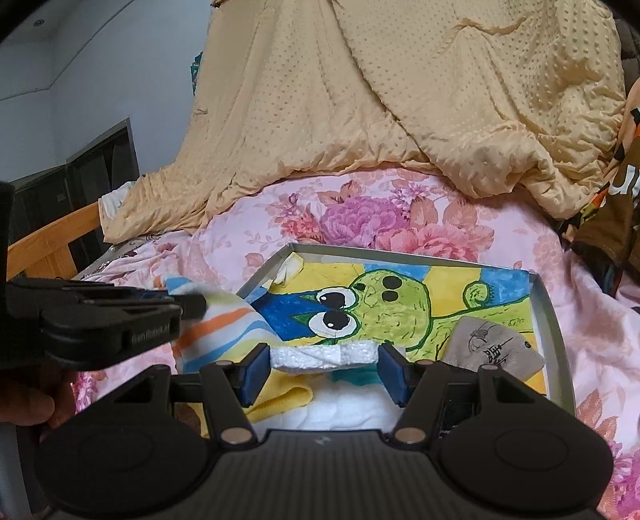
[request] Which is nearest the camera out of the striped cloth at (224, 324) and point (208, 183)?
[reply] striped cloth at (224, 324)
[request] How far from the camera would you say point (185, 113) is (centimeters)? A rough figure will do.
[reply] 100
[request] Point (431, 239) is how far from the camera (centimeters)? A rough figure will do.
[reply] 39
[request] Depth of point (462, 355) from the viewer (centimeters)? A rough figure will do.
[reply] 23
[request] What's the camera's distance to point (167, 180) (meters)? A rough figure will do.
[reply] 0.66
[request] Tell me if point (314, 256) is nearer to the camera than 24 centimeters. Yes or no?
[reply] no
